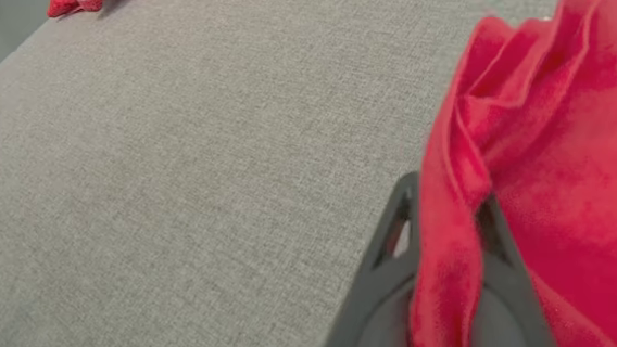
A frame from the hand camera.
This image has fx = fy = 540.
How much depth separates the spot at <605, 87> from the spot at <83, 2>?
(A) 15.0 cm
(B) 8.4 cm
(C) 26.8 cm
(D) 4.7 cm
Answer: (C) 26.8 cm
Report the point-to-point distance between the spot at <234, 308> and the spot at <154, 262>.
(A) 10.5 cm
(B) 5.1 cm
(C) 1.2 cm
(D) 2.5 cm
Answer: (B) 5.1 cm
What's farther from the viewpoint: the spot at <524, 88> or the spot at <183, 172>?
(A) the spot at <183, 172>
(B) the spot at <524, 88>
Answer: (A) the spot at <183, 172>
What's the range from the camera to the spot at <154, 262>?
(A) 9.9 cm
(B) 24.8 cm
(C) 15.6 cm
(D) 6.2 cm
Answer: (B) 24.8 cm
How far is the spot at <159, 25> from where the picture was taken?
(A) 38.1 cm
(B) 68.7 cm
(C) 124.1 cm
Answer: (A) 38.1 cm
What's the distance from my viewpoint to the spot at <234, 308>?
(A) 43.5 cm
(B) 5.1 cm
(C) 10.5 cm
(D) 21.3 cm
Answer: (D) 21.3 cm
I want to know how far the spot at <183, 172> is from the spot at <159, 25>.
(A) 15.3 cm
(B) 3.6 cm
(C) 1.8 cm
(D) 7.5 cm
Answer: (A) 15.3 cm
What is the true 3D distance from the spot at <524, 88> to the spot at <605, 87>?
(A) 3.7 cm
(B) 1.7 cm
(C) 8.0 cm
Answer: (A) 3.7 cm
